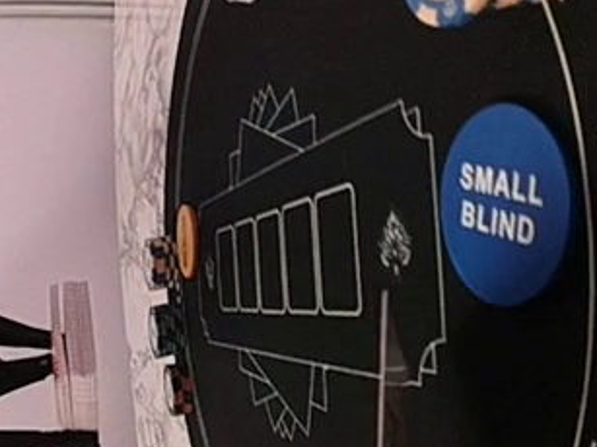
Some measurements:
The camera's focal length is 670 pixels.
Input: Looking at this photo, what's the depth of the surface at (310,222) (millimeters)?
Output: Approximately 268 millimeters.
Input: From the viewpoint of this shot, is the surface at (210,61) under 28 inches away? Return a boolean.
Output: True
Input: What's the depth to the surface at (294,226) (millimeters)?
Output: Approximately 284 millimeters.
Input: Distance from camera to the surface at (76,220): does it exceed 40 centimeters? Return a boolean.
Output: True
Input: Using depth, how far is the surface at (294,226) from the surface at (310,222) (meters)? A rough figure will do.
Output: Approximately 0.02 meters.
